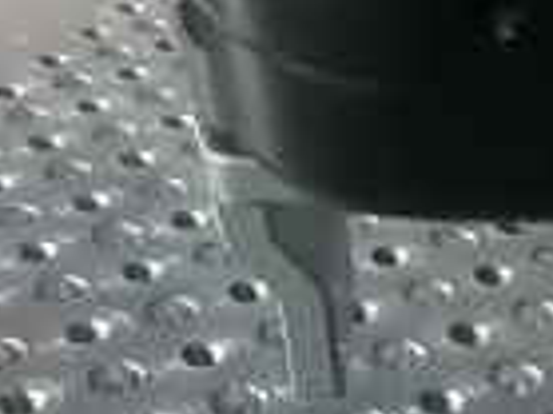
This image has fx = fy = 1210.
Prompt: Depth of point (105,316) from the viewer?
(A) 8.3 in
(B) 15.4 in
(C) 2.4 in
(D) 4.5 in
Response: A

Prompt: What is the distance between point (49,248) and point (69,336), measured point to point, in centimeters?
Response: 2.9 cm.

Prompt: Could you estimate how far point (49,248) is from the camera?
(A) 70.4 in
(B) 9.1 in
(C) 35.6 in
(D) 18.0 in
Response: B

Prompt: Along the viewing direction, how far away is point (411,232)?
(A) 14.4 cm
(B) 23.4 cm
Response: B

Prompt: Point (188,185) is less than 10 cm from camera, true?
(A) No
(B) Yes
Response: A

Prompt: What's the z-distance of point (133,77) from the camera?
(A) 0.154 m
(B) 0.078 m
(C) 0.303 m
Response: C

